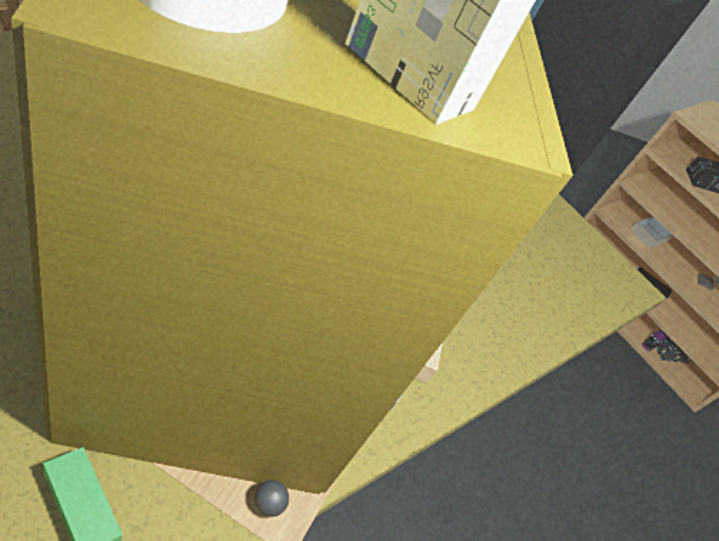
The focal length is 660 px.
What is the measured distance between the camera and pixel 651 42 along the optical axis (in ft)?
5.669

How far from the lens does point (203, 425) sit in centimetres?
69.2

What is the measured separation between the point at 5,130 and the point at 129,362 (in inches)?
24.78

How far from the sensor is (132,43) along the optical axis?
1.240 feet

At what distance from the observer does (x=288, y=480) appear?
78.6 centimetres

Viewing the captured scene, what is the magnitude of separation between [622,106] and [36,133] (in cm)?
184.3

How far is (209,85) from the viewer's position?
38.4 cm

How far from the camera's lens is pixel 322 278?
50.8 centimetres

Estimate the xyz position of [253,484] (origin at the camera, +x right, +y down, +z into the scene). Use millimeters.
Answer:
(-130, 263, 793)

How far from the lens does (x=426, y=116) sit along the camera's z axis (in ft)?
1.400

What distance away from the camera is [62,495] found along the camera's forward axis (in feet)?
2.217

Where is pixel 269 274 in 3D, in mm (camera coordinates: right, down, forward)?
(-70, 3, 506)

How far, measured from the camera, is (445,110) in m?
0.418

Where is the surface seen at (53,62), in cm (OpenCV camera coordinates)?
(-17.7, -12.0, 37.3)
